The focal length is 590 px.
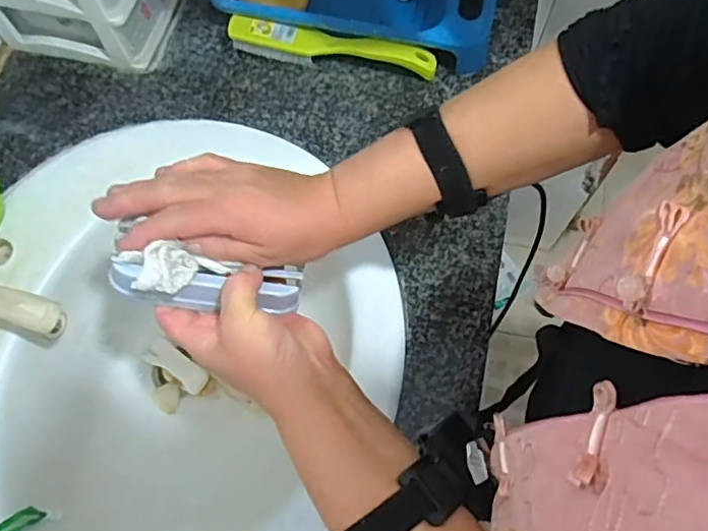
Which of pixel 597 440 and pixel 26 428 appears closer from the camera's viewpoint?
pixel 597 440

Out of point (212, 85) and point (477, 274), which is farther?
point (212, 85)

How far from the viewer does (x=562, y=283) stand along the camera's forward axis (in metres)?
0.326

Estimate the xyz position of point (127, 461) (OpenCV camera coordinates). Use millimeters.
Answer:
(-224, 196, 597)

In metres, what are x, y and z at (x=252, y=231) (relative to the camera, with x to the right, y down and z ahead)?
(-0.065, -0.022, 0.387)

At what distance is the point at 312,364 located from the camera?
36.6 centimetres

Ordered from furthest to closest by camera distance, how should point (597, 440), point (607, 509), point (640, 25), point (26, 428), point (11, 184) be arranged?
point (11, 184) → point (26, 428) → point (640, 25) → point (597, 440) → point (607, 509)

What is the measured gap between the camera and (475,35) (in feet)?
2.090

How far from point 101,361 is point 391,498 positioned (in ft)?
1.412

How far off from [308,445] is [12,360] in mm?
370

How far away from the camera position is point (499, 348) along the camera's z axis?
1331mm

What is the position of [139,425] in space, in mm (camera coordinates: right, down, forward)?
(-222, 168, 626)

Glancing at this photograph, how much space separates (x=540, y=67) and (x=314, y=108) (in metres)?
0.358

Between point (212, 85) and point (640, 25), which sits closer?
point (640, 25)

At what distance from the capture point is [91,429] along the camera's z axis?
599 millimetres

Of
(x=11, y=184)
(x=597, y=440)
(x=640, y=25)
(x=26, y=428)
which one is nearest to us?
(x=597, y=440)

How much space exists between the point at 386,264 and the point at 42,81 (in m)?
0.449

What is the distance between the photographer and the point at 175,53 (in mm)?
699

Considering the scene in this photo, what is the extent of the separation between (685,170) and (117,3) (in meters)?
0.582

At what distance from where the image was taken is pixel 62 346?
2.019 feet

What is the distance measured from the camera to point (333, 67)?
683 millimetres

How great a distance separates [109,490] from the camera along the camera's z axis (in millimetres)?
568

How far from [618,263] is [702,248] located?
0.177ft
